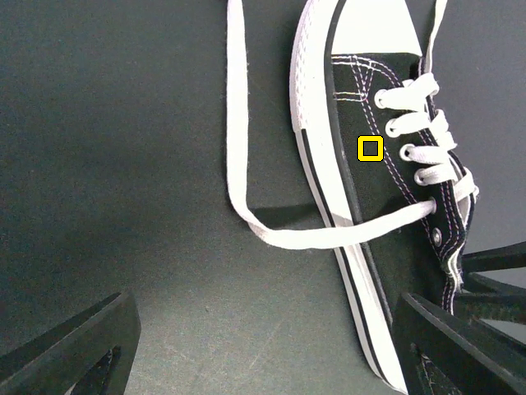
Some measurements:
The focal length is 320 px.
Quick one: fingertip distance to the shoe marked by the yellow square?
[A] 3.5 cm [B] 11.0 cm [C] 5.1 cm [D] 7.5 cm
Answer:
B
